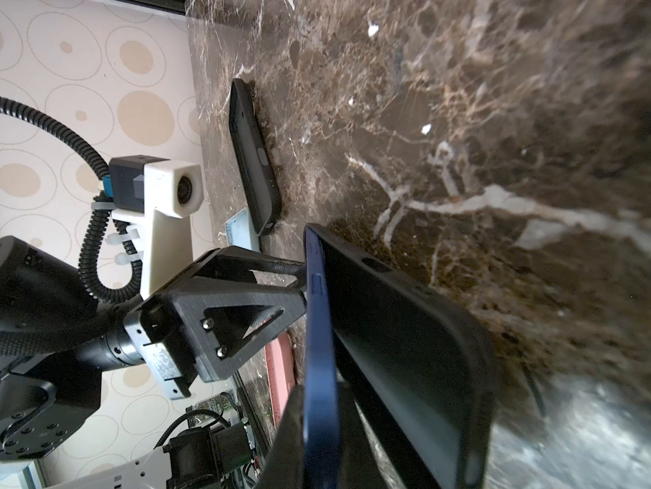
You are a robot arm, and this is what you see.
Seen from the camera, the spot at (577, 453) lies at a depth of 8.4 cm.
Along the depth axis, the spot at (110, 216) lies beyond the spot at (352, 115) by 4.2 cm.
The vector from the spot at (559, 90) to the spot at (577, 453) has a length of 10.0 cm.
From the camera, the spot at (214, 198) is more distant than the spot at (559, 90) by 47.1 cm.
